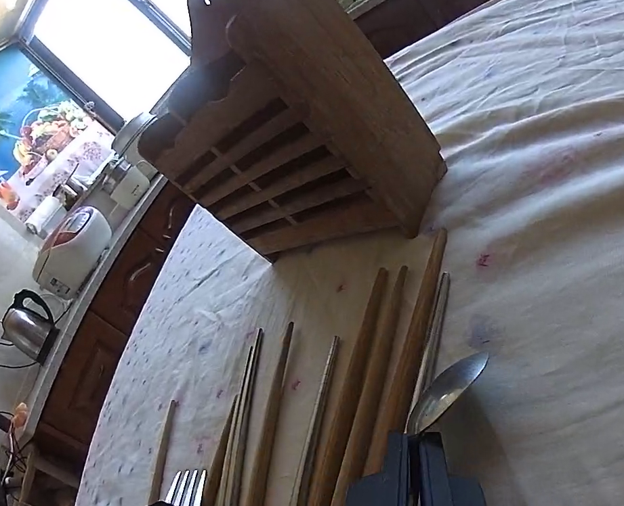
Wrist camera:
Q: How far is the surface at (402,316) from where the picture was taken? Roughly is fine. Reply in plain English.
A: Seen from the camera, the surface at (402,316) lies at a depth of 0.17 metres.
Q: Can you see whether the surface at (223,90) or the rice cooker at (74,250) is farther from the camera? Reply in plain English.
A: Of the two, the surface at (223,90) and the rice cooker at (74,250), the farther is the rice cooker at (74,250).
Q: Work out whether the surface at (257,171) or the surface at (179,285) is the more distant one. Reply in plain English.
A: Comparing the surface at (257,171) with the surface at (179,285), the object at greater depth is the surface at (179,285).
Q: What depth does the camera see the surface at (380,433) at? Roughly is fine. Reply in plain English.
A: The surface at (380,433) has a depth from the camera of 0.13 metres.
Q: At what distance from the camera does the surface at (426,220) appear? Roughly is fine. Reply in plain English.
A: In camera coordinates, the surface at (426,220) has a depth of 0.20 metres.
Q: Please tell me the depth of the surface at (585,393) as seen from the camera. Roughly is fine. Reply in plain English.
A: Looking through the camera, the surface at (585,393) is about 0.09 metres away.
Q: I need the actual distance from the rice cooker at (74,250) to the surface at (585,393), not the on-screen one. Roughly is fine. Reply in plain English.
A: The segment joining the rice cooker at (74,250) and the surface at (585,393) has a length of 1.40 metres.
